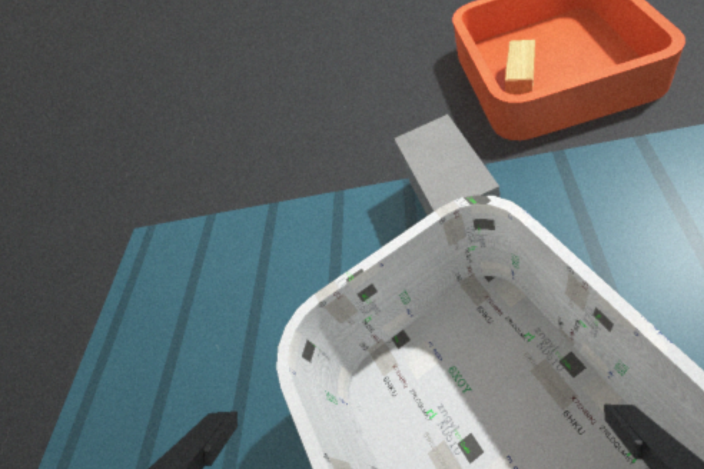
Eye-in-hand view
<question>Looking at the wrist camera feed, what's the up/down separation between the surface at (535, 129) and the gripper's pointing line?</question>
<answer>3.7 inches up</answer>
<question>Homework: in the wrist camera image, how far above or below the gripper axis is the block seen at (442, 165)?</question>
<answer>2.8 inches up</answer>
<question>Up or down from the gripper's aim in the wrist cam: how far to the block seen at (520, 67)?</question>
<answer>5.4 inches up</answer>
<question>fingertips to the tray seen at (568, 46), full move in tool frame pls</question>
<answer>4.7 inches to the right, 6.4 inches up, 8.5 inches forward</answer>
